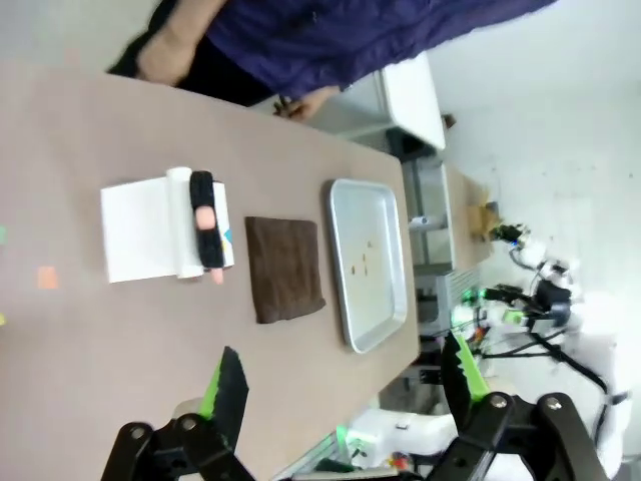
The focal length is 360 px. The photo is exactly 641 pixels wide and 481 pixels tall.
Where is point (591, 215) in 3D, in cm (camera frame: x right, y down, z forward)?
(266.7, -44.1, 297.4)

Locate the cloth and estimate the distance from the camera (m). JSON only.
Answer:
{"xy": [285, 269], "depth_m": 0.579}

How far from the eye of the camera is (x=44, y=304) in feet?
0.915

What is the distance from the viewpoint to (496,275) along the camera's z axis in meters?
3.172

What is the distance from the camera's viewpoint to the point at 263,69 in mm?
555

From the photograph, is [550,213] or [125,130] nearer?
[125,130]

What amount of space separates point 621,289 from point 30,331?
4157 mm

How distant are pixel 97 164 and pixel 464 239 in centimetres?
214.6

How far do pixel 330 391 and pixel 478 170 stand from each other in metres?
3.571

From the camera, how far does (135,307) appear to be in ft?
1.211

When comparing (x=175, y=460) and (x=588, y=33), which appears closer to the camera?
(x=175, y=460)

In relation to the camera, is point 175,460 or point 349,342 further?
point 349,342

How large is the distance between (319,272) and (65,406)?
0.476 m

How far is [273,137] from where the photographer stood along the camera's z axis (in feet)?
1.940

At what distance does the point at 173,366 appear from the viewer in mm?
403

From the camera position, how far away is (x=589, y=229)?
2.996 m

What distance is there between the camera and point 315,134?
27.53 inches

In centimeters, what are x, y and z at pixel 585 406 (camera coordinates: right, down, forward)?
(263.9, 150.3, 283.4)
